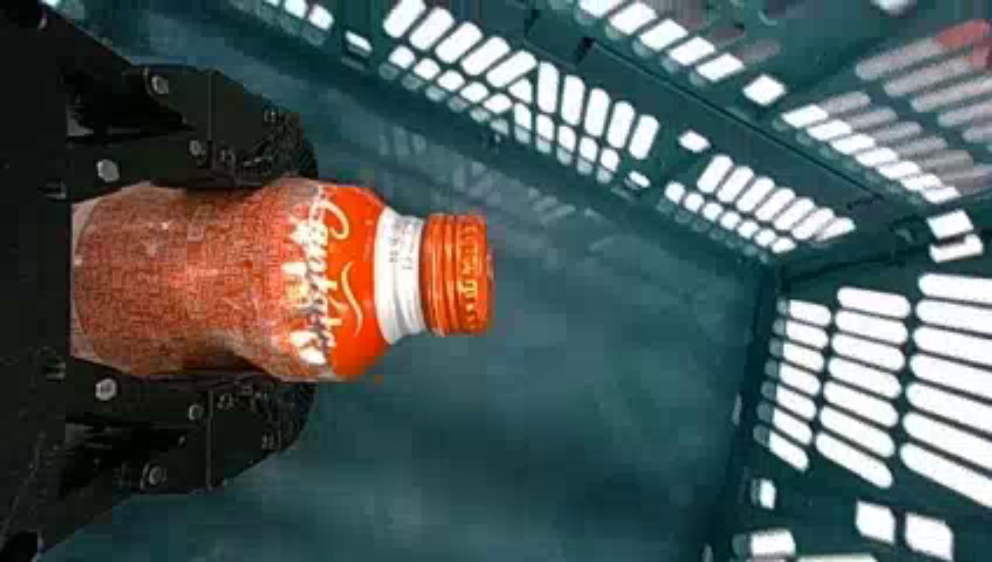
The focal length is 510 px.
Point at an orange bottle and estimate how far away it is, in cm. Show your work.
Location: (340, 282)
Opposite edges: (281, 179), (281, 378)
Size in pixels = 378 - 179 = 199 px
Physical size ≈ 5.7 cm
Depth = focal length · physical size / size in pixels = 510 · 5.7 / 199 = 14.6 cm
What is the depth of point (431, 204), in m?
0.294
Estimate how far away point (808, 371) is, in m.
0.282
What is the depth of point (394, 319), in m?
0.147
